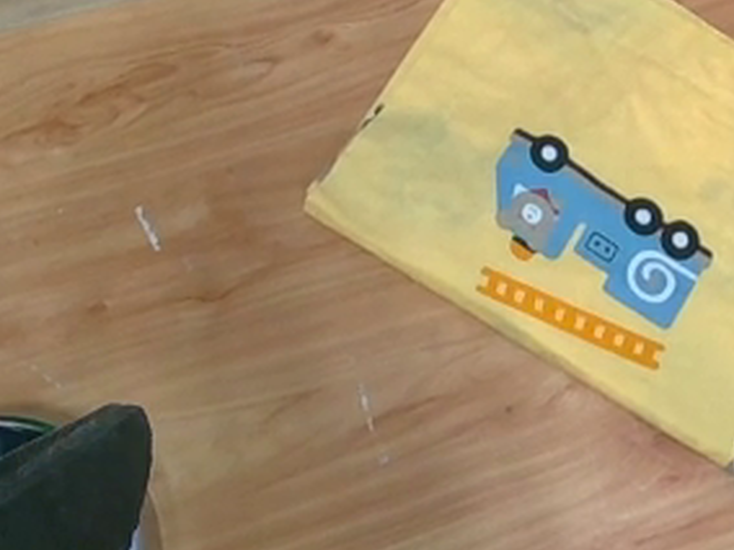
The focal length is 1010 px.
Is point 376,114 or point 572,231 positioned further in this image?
point 376,114

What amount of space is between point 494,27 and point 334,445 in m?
0.229

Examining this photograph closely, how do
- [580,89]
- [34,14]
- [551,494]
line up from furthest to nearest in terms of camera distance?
[34,14] > [580,89] > [551,494]

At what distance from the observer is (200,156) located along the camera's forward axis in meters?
0.539

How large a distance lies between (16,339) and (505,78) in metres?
0.282

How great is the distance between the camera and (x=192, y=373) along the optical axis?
1.685ft

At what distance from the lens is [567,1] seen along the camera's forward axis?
1.708ft

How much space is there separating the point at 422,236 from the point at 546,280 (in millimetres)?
64

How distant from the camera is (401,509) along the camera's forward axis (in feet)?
1.583

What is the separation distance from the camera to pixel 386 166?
506 mm

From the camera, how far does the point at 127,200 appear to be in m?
0.540

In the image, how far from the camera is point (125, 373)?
1.703 feet

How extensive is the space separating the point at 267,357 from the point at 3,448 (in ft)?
0.430

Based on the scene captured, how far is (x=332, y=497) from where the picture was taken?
0.489 m

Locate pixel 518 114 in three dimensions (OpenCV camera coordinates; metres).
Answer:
(0.077, -0.081, 0.505)

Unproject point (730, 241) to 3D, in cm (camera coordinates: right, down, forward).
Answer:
(17.6, -1.6, 47.2)

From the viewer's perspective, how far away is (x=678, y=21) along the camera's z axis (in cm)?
50.9

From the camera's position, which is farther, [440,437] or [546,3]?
[546,3]

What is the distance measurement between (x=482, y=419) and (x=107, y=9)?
0.986 feet

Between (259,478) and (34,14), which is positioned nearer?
(259,478)

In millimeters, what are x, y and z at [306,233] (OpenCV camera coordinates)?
(-29, -21, 520)

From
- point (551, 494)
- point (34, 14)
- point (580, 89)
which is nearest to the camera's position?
point (551, 494)

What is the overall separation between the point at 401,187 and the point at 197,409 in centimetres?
14.9
